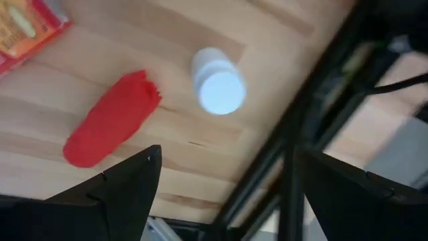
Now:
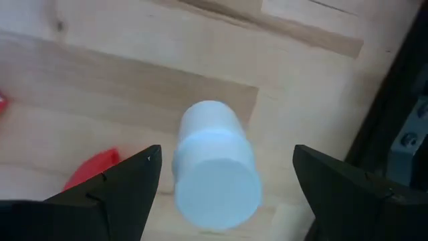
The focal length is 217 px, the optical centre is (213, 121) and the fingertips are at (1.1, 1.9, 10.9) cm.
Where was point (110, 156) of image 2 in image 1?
[140, 77]
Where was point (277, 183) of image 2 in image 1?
[246, 112]
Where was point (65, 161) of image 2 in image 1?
[104, 74]
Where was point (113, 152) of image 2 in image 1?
[143, 73]
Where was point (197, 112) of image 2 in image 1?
[208, 52]
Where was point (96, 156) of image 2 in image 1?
[130, 74]
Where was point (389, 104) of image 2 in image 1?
[320, 71]
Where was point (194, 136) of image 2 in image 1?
[210, 65]
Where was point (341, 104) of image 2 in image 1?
[293, 66]
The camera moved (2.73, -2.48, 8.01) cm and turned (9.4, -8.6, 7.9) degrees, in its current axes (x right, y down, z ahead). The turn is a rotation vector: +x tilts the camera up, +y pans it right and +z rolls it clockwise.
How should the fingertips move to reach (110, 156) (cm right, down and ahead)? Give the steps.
Match in image 1: (140, 77)
Lens distortion: small
Without the rotation = (140, 77) rotated by (-9.4, 8.6, -7.9) degrees = (173, 122)
Parallax in x = 173 - 110 = 63 px
Pixels from centre = 173 - 213 = -40 px
Depth = (focal length * move right - pixels from centre * move ahead) / parallax = (217 * 2.73 - (-40) * 8.01) / 63 = (592.41 - (-320.4)) / 63 = 912.81 / 63 = 14.5 cm
Right of the camera = (x - centre x) * depth / focal length = (110 - 213) * 14.5 / 217 = -6.9 cm
Down from the camera = (y - centre y) * depth / focal length = (156 - 121) * 14.5 / 217 = 2.3 cm
From the fingertips = (right, down, depth) - fingertips = (-6.9, 2.3, 14.5) - (1.1, 1.9, 10.9) = (-8.0, 0.4, 3.6) cm
Would closing now pinch that exact spot? no
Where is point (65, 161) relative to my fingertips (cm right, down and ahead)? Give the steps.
Match in image 1: (104, 74)
Lens distortion: small
Without the rotation = (104, 74) rotated by (-9.4, 8.6, -7.9) degrees = (141, 124)
Parallax in x = 141 - 65 = 76 px
Pixels from centre = 141 - 213 = -72 px
Depth = (focal length * move right - pixels from centre * move ahead) / parallax = (217 * 2.73 - (-72) * 8.01) / 76 = (592.41 - (-576.72)) / 76 = 1169.13 / 76 = 15.4 cm
Right of the camera = (x - centre x) * depth / focal length = (65 - 213) * 15.4 / 217 = -10.5 cm
Down from the camera = (y - centre y) * depth / focal length = (161 - 121) * 15.4 / 217 = 2.8 cm
From the fingertips = (right, down, depth) - fingertips = (-10.5, 2.8, 15.4) - (1.1, 1.9, 10.9) = (-11.6, 0.9, 4.5) cm
Would closing now pinch that exact spot? no
